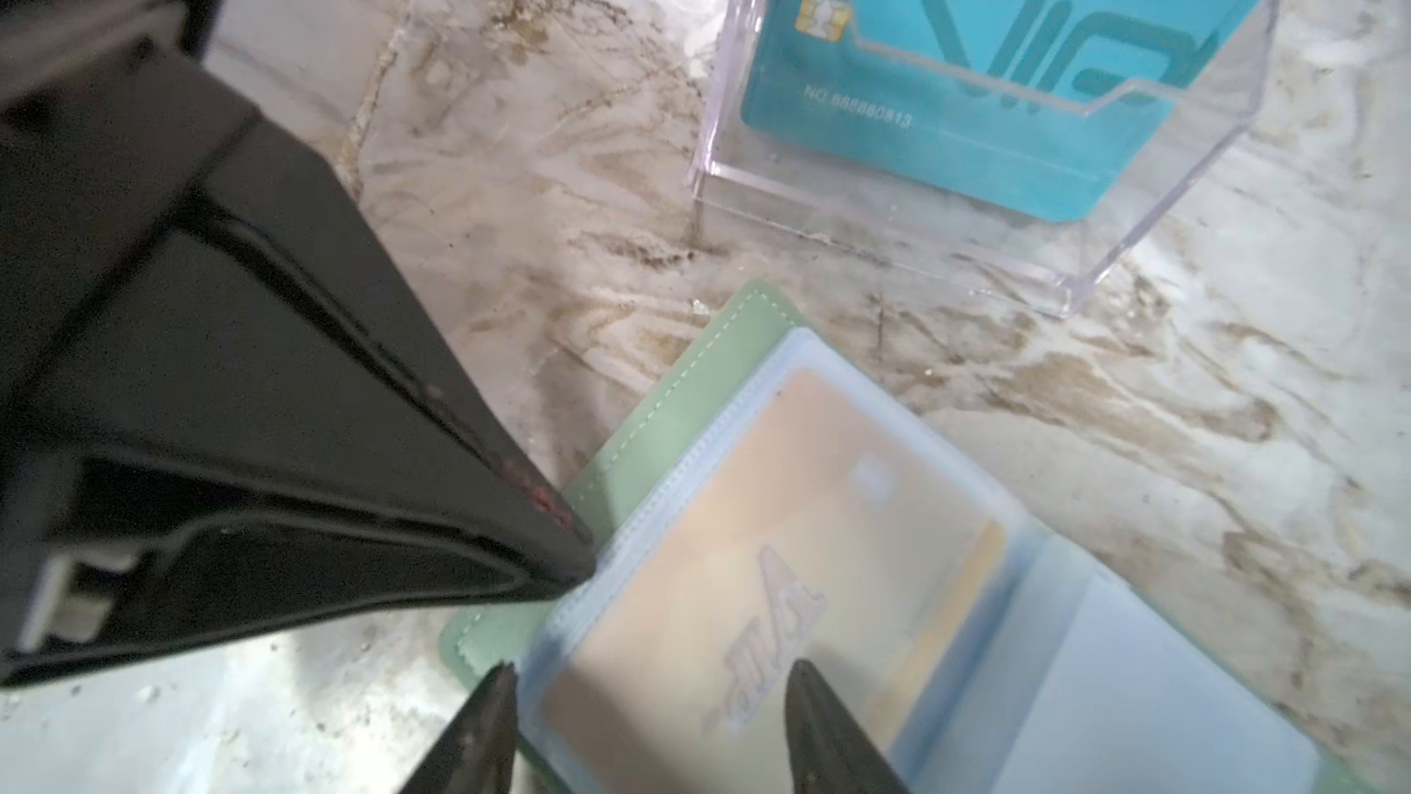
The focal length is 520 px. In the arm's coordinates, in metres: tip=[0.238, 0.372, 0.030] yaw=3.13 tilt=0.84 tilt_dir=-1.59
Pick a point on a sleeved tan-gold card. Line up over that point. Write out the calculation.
Sleeved tan-gold card: at (816, 542)
Spot straight below the gripper: (646, 688)
Error right in the picture ≈ 0.035 m
Error up in the picture ≈ 0.024 m
Picture right, in the arm's axes = (cos(yaw), sin(yaw)) = (cos(3.13), sin(3.13)) = (-1.000, 0.012)
Picture up, in the arm's axes = (-sin(yaw), cos(yaw)) = (-0.012, -1.000)
Move = error right × picture right + error up × picture up = 0.035 × (-1.000, 0.012) + 0.024 × (-0.012, -1.000) = (-0.035, -0.024) m
Target = tip + move = (0.238, 0.372) + (-0.035, -0.024) = (0.203, 0.348) m
Length of the move = √((-0.035)² + (-0.024)²) = 0.042 m
Already lined up (within 0.02 m)? 0.042 ≥ 0.02, so no
